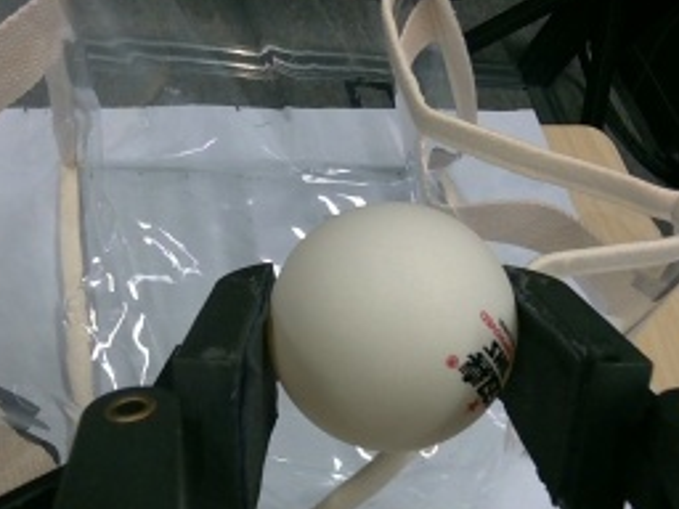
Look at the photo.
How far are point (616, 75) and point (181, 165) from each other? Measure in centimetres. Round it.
139 cm
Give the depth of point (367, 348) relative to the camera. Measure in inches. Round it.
3 in
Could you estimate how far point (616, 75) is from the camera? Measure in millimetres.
1436 mm
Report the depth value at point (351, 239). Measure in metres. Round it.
0.09 m
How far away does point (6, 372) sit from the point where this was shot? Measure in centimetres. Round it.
27 cm
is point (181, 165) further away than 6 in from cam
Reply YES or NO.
YES
